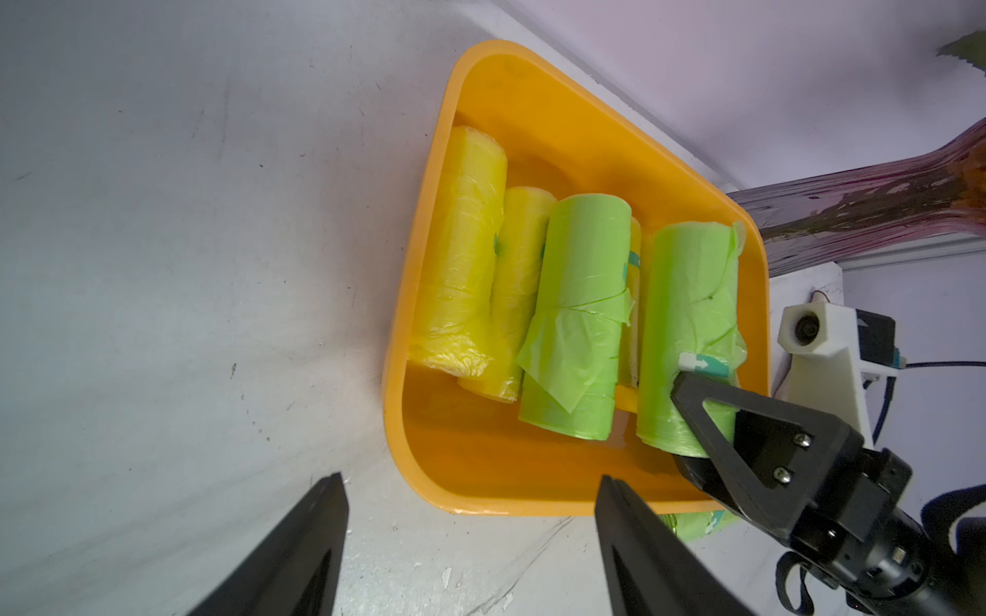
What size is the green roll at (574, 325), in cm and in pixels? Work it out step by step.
True size ≈ 12.5 cm
Endpoints: (557, 431), (596, 194)
Size in the image = √((596 - 557)² + (431 - 194)²) = 240 px
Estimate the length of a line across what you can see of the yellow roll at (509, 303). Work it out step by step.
True size ≈ 12.9 cm
Endpoints: (486, 396), (538, 189)
Size in the image = √((538 - 486)² + (396 - 189)²) = 213 px
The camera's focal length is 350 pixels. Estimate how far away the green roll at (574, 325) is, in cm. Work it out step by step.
Depth = focal length × true size / size in the image = 350 × 12.5 / 240 = 18.2 cm
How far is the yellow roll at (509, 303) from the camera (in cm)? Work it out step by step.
Depth = focal length × true size / size in the image = 350 × 12.9 / 213 = 21.2 cm
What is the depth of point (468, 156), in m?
0.20
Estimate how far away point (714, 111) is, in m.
0.41
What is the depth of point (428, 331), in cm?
17.9
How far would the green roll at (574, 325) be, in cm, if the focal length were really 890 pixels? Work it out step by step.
Depth = focal length × true size / size in the image = 890 × 12.5 / 240 = 46.4 cm
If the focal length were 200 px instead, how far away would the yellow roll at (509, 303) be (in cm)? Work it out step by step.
Depth = focal length × true size / size in the image = 200 × 12.9 / 213 = 12.1 cm
